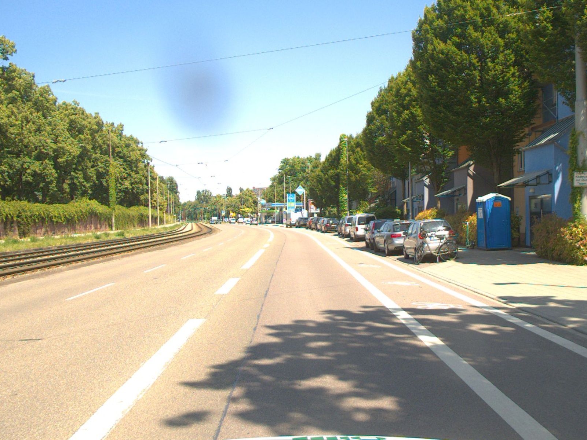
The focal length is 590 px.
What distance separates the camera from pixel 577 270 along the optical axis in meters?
16.2

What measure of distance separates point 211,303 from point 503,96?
64.2 feet

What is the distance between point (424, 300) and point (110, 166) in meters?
69.9

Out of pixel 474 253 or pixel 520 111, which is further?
pixel 520 111

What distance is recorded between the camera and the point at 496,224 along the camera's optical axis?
80.2 feet

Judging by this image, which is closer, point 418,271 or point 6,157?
point 418,271

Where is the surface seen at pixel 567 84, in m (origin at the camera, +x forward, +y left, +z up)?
(18.39, -8.59, 4.04)

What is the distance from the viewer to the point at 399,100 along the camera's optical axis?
129 ft

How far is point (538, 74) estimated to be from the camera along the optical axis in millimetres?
19049

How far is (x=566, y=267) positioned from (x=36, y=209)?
1793 inches

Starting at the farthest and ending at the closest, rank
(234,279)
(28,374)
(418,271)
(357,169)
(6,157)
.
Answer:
1. (357,169)
2. (6,157)
3. (418,271)
4. (234,279)
5. (28,374)

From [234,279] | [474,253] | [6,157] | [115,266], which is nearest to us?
[234,279]

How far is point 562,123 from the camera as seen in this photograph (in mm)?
23597

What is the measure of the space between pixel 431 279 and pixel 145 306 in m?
8.17

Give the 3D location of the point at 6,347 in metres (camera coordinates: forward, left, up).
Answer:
(7.55, 3.61, -1.53)

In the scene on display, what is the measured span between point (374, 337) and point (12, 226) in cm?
4527

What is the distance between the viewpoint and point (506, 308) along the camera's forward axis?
1048 centimetres

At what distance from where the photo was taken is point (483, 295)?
12523 millimetres

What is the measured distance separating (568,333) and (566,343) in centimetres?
70

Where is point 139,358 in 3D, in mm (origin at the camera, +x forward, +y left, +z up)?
(6657, 1715, -1477)

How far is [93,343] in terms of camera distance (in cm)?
759

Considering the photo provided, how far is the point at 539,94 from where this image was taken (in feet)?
95.7

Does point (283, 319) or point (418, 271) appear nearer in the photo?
point (283, 319)
